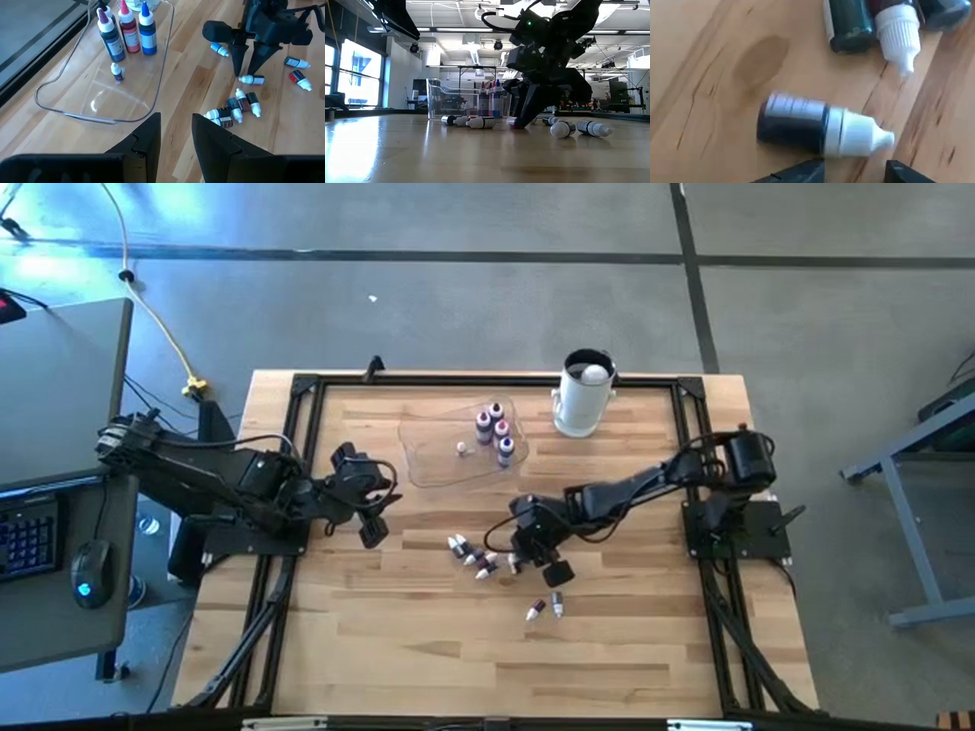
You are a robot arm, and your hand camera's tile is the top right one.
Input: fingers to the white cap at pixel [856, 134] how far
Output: 16 millimetres.
